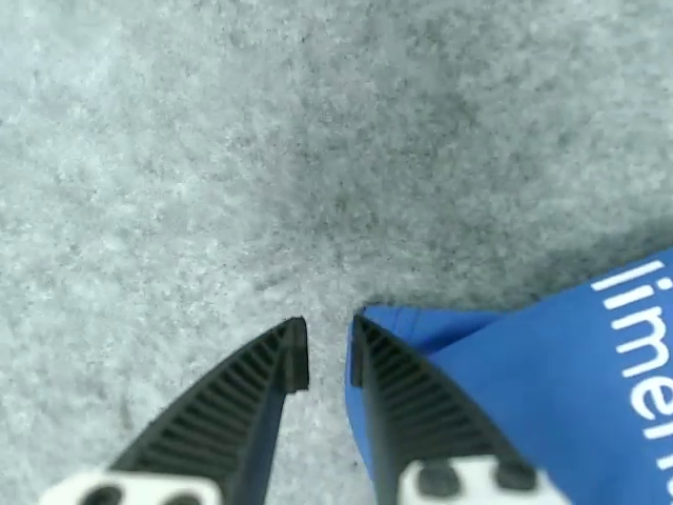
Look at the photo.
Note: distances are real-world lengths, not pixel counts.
Measured point to point, pixel column 512, row 268 and pixel column 191, row 327 are 4 inches apart.
Looking through the camera, pixel column 537, row 165 is about 6 inches away.
From the look of it, pixel column 39, row 119 is 6 inches from the camera.
The depth of pixel column 191, row 327 is 6 inches.
The estimated depth of pixel column 430, row 337 from the camera is 6 inches.
